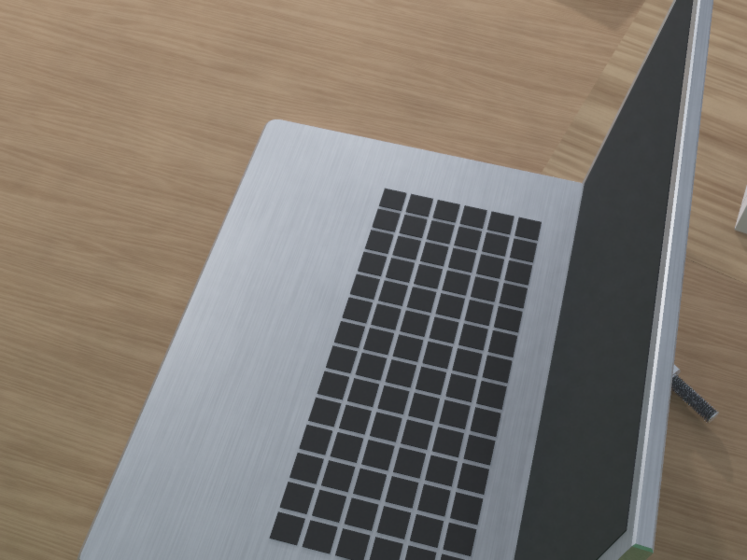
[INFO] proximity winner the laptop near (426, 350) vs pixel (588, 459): pixel (588, 459)
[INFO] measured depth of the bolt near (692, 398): 0.65 m
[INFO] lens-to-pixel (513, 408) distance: 0.64 m
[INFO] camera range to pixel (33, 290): 0.69 m
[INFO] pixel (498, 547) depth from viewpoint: 0.59 m
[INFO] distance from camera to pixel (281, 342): 0.66 m
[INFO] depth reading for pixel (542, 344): 0.67 m
